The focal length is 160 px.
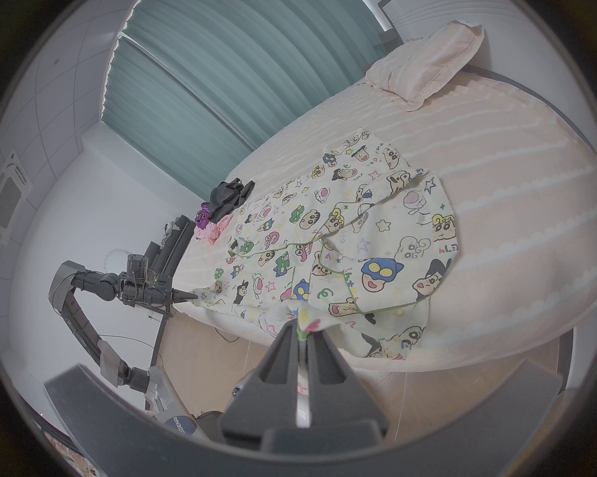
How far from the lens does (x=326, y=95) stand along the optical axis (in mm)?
1147

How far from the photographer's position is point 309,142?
0.61m

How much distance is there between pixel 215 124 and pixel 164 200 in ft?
5.06

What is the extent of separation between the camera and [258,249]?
406 millimetres

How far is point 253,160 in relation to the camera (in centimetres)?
117.1

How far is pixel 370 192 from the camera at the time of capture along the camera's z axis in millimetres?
257

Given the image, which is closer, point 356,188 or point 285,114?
point 356,188

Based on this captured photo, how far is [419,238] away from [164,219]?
3.16m

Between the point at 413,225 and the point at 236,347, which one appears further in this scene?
the point at 236,347

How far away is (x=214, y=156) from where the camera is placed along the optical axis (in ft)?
6.16

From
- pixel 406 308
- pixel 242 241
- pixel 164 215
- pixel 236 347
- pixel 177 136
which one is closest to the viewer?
pixel 406 308

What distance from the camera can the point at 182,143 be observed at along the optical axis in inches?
66.77

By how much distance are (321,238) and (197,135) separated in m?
2.26

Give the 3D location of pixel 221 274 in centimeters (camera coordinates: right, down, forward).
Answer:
(-23.6, 11.1, 46.3)

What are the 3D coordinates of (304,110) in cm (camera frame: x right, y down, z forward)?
(6.4, -123.5, 129.4)

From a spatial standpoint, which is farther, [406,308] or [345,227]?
[345,227]

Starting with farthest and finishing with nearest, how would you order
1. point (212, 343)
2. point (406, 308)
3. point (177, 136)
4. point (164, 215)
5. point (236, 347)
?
point (164, 215), point (177, 136), point (212, 343), point (236, 347), point (406, 308)

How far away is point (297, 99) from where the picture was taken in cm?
121.6

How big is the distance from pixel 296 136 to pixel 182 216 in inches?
97.17

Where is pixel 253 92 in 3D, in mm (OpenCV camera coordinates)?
(-430, -1408, 1184)

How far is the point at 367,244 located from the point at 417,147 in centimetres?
24.3

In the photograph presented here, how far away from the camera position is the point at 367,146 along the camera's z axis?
0.33 metres

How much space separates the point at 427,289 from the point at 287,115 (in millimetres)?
1784
